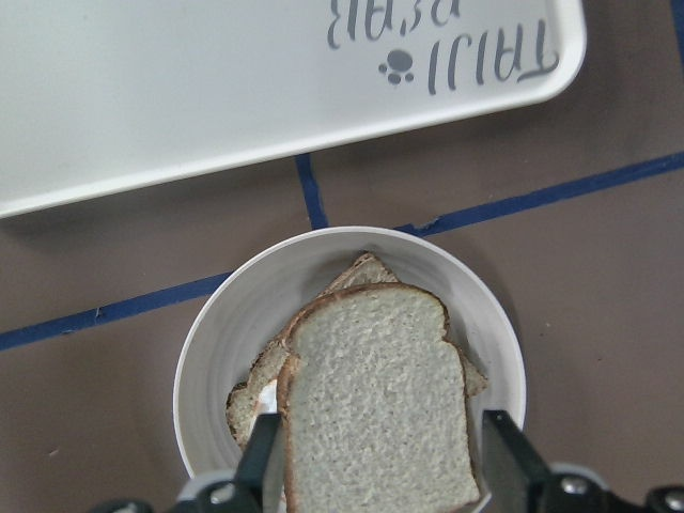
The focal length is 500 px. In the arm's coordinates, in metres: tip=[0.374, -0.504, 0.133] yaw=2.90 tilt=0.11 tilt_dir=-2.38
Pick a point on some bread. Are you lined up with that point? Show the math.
Bread: at (371, 384)
Spot straight below the gripper: (356, 362)
Gap right in the picture ≈ 0.007 m
Gap up in the picture ≈ -0.013 m
Picture right, in the arm's axes = (cos(yaw), sin(yaw)) = (cos(2.90), sin(2.90)) = (-0.971, 0.239)
Picture up, in the arm's axes = (-sin(yaw), cos(yaw)) = (-0.239, -0.971)
Move = gap right * picture right + gap up * picture up = 0.007 * (-0.971, 0.239) + (-0.013) * (-0.239, -0.971) = (-0.004, 0.014) m
Goal = tip + move = (0.374, -0.504) + (-0.004, 0.014) = (0.370, -0.490) m
Distance to move = sqrt((-0.004)^2 + 0.014^2) = 0.015 m
Lined up (within 0.02 m)? 0.015 < 0.02, so yes
